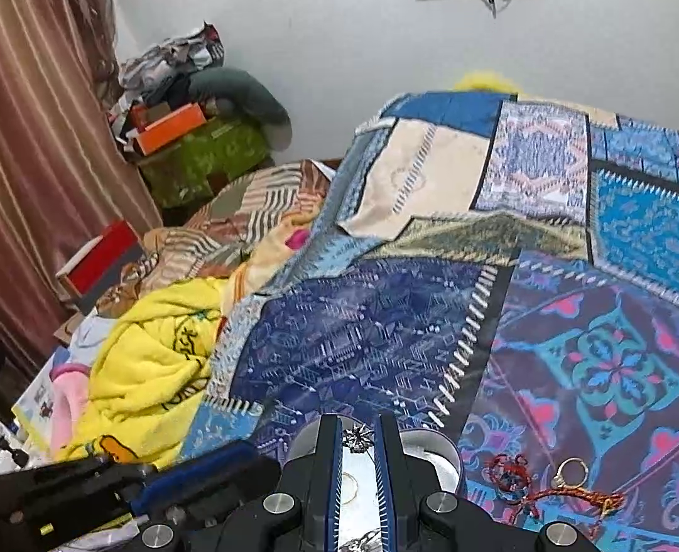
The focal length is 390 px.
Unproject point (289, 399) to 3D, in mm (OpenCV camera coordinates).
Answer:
(-37, 90, 274)

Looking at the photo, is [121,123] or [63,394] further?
[121,123]

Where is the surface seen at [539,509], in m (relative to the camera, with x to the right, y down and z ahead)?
(0.117, 0.131, 0.172)

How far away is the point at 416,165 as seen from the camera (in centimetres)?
59.4

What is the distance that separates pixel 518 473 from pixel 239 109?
5.491 feet

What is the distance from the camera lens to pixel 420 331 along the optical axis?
0.934 feet

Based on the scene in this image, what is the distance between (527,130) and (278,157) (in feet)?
4.719

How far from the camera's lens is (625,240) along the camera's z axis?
401 mm

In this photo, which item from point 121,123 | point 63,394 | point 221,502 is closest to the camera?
point 221,502

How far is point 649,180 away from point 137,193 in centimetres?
186.3

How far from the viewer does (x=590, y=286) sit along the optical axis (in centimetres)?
26.6

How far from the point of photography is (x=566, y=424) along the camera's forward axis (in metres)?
0.197

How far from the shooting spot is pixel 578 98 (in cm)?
106.2

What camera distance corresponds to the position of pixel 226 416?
325 mm

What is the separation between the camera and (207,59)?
1.409 metres

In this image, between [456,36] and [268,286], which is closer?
[268,286]

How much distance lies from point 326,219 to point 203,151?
111.3cm

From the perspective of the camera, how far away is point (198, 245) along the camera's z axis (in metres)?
0.907

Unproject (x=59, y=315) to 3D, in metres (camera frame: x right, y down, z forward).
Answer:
(-1.236, 0.125, 1.387)

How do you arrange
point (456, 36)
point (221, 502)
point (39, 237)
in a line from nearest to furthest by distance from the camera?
1. point (221, 502)
2. point (456, 36)
3. point (39, 237)

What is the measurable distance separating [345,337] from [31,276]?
166.3 cm

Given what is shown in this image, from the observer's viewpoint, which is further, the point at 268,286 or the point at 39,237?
the point at 39,237

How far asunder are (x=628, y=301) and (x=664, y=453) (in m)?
0.129
